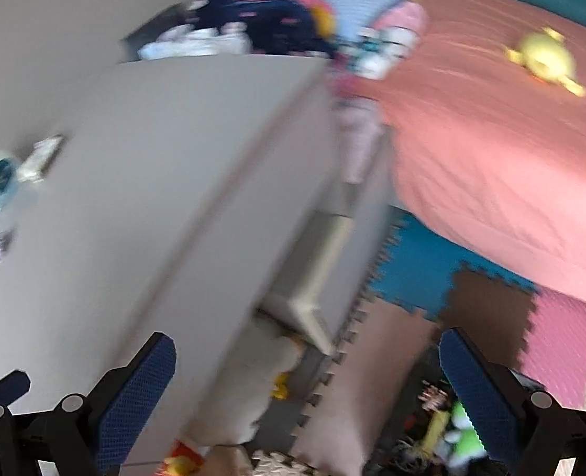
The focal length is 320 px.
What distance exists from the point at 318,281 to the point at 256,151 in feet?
1.023

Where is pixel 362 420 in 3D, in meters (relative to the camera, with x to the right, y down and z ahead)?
(0.185, 0.498, 0.761)

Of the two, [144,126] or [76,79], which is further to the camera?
[76,79]

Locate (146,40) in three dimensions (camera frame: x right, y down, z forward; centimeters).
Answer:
(-33.1, -44.2, 56.6)

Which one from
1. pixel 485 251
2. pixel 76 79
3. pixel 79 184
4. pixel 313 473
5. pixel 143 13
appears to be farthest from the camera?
pixel 485 251

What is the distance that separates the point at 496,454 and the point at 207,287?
0.871ft

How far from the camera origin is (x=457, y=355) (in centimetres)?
9.3

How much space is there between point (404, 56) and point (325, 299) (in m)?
0.676

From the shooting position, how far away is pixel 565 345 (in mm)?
678

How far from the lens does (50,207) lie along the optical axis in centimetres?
32.3

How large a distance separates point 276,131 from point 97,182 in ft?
0.700

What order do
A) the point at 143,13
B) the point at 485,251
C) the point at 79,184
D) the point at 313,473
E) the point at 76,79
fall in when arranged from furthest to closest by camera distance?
1. the point at 485,251
2. the point at 313,473
3. the point at 143,13
4. the point at 76,79
5. the point at 79,184

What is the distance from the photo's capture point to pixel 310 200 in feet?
1.407

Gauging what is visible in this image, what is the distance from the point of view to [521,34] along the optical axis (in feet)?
2.541

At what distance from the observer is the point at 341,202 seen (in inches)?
21.85

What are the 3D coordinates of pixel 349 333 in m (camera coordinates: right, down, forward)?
(0.164, 0.278, 0.899)

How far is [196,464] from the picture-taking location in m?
0.607

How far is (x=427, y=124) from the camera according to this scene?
655 mm

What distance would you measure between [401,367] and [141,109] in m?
0.859

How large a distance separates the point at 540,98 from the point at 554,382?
2.654 ft

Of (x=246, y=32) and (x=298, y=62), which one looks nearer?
(x=298, y=62)

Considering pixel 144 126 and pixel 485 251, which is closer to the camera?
pixel 144 126

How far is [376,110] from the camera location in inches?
26.32
